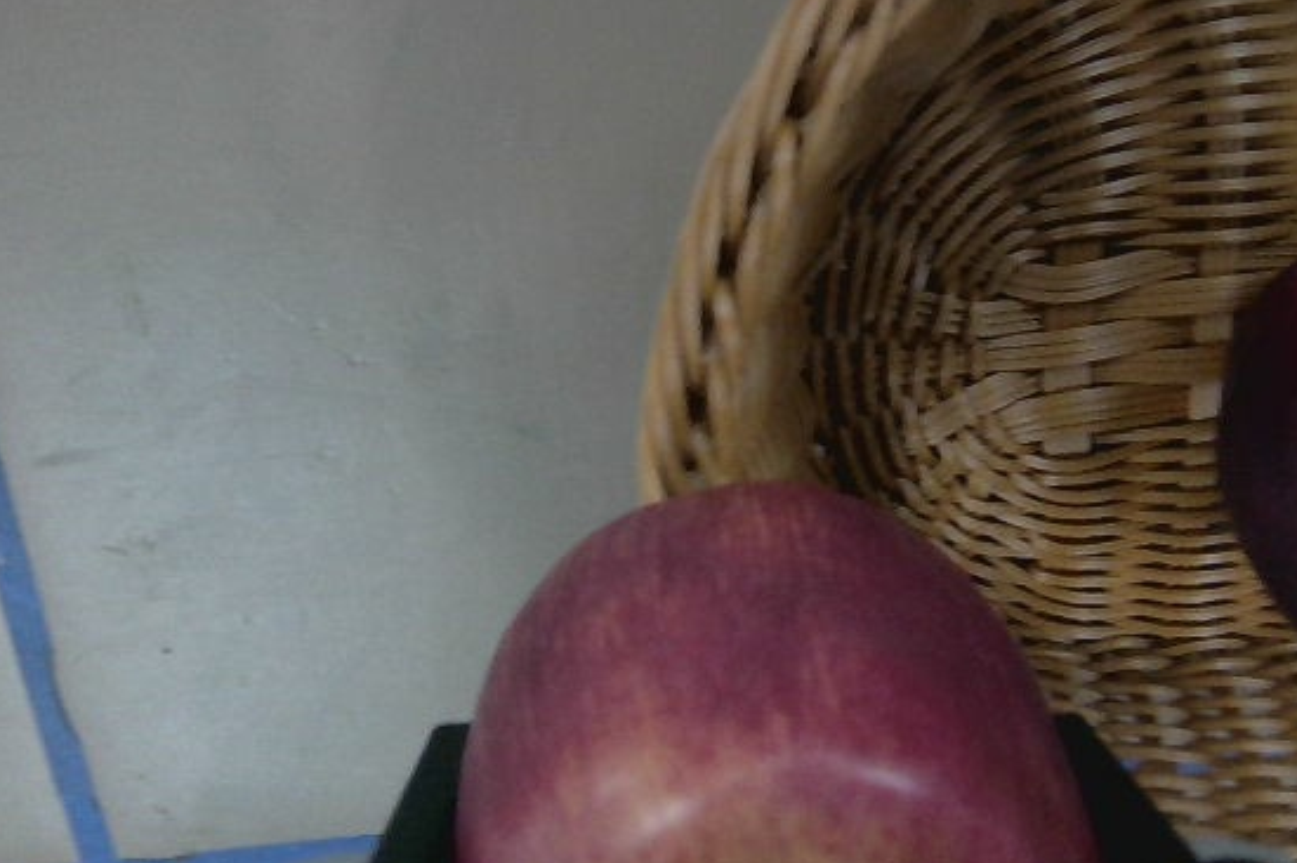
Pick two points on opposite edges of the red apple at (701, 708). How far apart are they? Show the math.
Real size ≈ 6.3 cm
Endpoints: (479, 708), (1045, 708)
Size in the image = 1045 - 479 = 566 px
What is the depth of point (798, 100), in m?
0.177
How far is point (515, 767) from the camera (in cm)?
11.3
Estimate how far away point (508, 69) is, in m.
0.238
